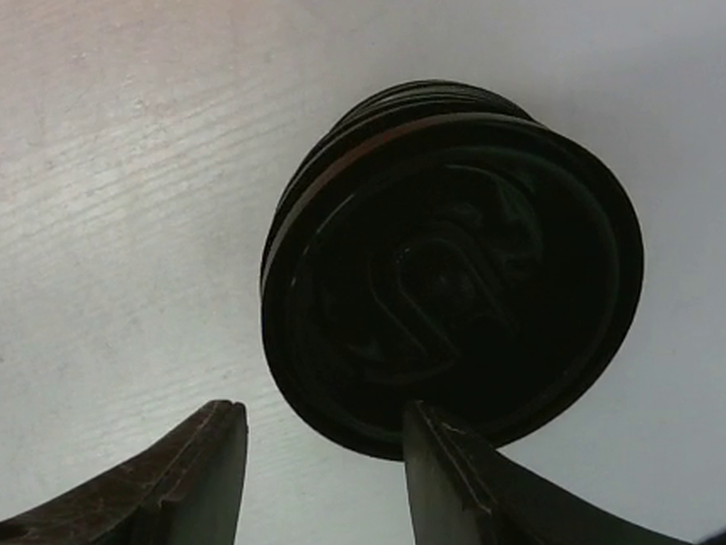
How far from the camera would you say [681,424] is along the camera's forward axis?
28.7 centimetres

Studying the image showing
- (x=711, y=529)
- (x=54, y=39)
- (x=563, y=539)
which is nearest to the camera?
(x=563, y=539)

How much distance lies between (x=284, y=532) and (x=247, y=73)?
0.191m

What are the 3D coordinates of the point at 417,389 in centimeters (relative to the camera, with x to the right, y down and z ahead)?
(1.3, 2.9, 16.1)

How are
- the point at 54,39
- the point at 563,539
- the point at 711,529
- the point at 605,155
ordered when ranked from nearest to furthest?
the point at 563,539
the point at 54,39
the point at 605,155
the point at 711,529

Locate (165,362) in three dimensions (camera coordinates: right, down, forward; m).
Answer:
(-0.081, 0.037, 0.266)

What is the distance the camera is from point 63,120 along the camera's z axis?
0.812ft

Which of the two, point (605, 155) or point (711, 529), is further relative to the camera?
point (711, 529)

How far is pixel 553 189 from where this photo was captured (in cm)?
14.7

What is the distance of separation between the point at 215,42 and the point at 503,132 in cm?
14.8

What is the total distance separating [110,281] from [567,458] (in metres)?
0.205

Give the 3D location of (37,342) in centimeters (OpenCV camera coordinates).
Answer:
(-13.3, 2.8, 26.1)

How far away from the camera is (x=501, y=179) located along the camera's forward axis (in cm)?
14.7

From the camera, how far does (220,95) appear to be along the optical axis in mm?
250

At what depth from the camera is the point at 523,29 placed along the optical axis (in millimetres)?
255

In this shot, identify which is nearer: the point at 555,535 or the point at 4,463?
the point at 555,535

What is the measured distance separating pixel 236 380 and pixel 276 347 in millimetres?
127

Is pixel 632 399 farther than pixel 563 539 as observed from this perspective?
Yes

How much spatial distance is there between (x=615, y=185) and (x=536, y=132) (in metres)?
0.022

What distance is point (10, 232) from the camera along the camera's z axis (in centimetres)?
25.3

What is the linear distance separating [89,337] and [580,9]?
0.229 meters

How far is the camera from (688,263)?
0.274 meters

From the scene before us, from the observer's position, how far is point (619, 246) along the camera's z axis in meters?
0.151
